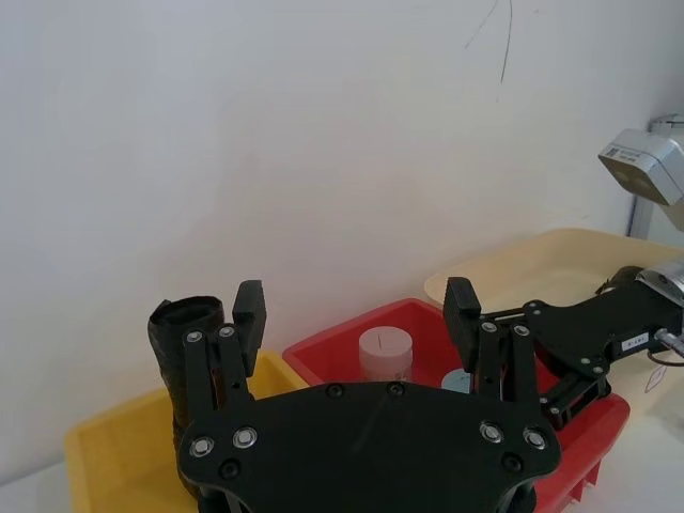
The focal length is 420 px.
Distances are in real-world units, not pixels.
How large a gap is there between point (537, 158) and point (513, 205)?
0.250ft

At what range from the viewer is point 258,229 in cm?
41.8

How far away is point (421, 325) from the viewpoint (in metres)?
0.511

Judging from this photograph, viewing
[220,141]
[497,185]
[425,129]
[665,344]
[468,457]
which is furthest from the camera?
[497,185]

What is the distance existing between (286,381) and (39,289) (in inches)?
8.65

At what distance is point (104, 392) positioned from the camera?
0.396 metres

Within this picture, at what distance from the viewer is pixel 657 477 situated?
1.183ft

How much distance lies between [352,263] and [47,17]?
0.347 metres

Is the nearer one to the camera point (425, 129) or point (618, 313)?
point (618, 313)

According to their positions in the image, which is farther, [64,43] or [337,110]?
[337,110]

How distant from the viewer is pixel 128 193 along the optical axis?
34.7 cm

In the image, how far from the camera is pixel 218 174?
1.251ft

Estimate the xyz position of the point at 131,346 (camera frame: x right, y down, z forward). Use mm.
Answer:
(-198, 84, 396)

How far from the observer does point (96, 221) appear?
1.118 feet

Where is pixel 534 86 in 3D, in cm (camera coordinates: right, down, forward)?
(26.2, -23.2, 56.3)

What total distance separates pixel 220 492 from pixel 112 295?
1.073 ft

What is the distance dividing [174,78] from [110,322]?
0.220 meters

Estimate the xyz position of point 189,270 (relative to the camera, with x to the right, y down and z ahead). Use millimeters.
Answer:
(-142, 12, 395)

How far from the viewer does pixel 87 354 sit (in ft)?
1.231

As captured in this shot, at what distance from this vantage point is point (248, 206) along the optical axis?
40.7cm

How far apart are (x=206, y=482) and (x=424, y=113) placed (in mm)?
465

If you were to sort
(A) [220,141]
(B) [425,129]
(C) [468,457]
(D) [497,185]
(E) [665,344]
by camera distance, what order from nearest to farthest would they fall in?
(C) [468,457] → (E) [665,344] → (A) [220,141] → (B) [425,129] → (D) [497,185]

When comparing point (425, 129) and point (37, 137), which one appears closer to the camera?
point (37, 137)
